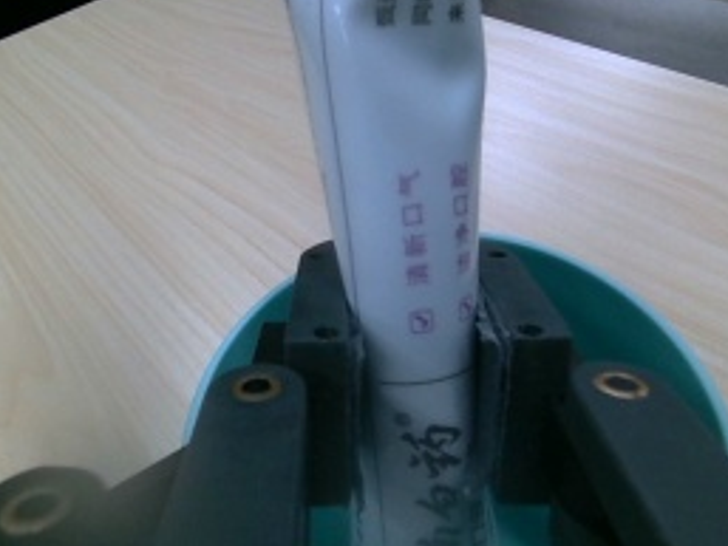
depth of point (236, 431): 63 millimetres
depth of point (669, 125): 308 millimetres
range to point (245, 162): 328 millimetres
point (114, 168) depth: 341 millimetres
